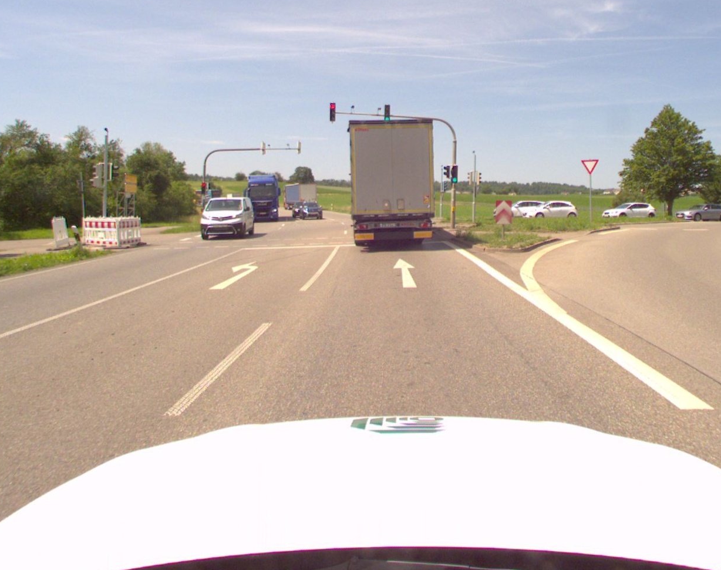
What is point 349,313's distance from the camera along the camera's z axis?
26.7 ft

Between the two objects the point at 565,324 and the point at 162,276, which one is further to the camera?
the point at 162,276

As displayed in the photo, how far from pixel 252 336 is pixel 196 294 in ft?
11.4

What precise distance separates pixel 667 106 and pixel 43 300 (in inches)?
2267

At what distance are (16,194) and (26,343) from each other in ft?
102

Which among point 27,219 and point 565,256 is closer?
point 565,256

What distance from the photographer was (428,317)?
773 cm

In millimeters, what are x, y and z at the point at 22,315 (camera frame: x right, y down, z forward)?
(-4792, 381, 8532)

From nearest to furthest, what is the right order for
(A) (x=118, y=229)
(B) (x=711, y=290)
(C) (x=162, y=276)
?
(B) (x=711, y=290)
(C) (x=162, y=276)
(A) (x=118, y=229)

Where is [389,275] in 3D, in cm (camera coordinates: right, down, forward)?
(64, -24, 1207)

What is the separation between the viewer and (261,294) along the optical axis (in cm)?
983

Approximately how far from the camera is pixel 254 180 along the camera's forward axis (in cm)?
4722

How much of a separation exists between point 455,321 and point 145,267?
9794mm

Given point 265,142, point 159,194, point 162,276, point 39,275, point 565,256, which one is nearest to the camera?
point 162,276

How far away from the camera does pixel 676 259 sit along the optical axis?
1488cm

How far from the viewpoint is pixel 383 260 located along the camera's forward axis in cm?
1476

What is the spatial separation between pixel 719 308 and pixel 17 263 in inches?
664

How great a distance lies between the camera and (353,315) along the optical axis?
7.95 meters

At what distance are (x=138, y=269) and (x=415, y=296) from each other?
312 inches

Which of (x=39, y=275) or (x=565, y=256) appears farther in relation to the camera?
(x=565, y=256)

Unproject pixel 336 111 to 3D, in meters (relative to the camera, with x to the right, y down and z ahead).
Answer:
(-1.10, -8.19, 26.43)

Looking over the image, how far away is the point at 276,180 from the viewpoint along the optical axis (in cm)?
4966

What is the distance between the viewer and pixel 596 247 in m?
17.8
